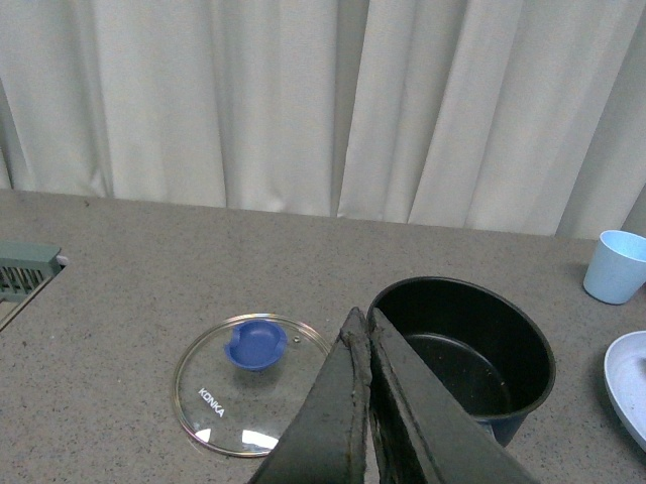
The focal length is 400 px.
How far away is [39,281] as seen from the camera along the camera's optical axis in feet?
1.912

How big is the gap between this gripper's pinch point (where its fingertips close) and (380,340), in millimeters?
17

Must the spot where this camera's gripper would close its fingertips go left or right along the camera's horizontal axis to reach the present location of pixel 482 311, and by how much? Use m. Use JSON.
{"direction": "right", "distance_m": 0.162}

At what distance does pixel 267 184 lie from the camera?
0.690 m

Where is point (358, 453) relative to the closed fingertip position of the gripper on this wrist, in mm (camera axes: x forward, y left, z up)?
(-42, 5, -12)

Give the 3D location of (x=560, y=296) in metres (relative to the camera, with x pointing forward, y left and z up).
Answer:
(0.573, -0.341, -0.069)

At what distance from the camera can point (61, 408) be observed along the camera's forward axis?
378mm

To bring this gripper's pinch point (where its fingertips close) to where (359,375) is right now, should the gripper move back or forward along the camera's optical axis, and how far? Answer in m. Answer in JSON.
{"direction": "back", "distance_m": 0.027}

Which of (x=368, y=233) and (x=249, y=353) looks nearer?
(x=249, y=353)

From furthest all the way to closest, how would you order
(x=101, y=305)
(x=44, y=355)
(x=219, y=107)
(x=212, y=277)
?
1. (x=219, y=107)
2. (x=212, y=277)
3. (x=101, y=305)
4. (x=44, y=355)

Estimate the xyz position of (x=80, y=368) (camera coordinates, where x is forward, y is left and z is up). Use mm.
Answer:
(417, 253, -125)

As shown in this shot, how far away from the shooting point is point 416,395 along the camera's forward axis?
69 millimetres

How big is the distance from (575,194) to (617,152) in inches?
3.42

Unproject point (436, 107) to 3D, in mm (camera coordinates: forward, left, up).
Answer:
(606, -172, 214)

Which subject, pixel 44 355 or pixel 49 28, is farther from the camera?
pixel 49 28

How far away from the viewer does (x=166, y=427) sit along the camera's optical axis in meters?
0.369

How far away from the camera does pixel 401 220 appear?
71.4 centimetres

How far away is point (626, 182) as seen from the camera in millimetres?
653

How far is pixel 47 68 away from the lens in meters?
0.599

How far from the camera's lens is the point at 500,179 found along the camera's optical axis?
0.662 metres

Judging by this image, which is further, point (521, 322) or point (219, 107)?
point (219, 107)

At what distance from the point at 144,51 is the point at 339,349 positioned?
25.22 inches

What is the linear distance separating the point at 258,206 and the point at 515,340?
469mm

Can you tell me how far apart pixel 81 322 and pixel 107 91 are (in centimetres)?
36.0

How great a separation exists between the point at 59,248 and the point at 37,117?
230mm

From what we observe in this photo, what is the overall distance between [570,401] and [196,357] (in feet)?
1.321

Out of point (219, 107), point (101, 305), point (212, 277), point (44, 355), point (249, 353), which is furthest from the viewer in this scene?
point (219, 107)
